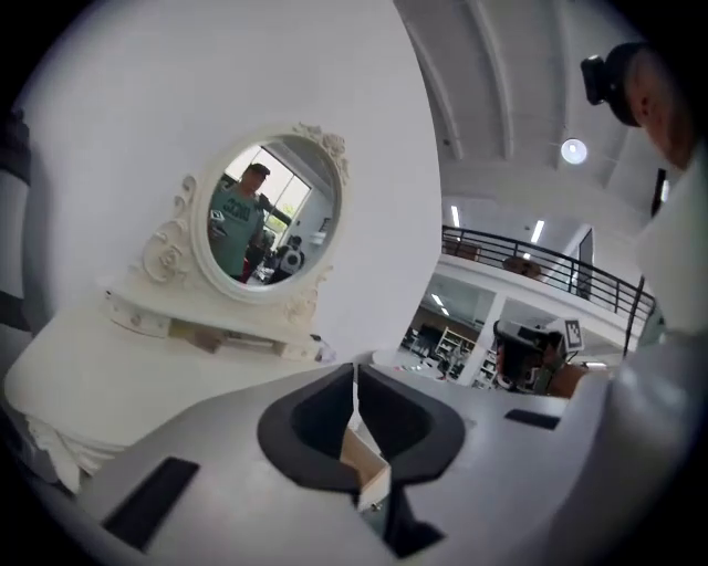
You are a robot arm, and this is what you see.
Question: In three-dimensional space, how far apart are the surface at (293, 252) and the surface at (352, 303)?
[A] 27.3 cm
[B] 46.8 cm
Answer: [B]

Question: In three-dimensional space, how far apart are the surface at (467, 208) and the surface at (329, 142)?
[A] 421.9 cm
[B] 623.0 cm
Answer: [B]

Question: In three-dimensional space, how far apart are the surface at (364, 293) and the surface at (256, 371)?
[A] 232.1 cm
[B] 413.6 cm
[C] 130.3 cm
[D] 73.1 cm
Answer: [D]

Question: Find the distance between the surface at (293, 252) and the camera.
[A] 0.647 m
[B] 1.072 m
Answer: [A]

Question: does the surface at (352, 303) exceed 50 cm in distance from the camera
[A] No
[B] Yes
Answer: [B]

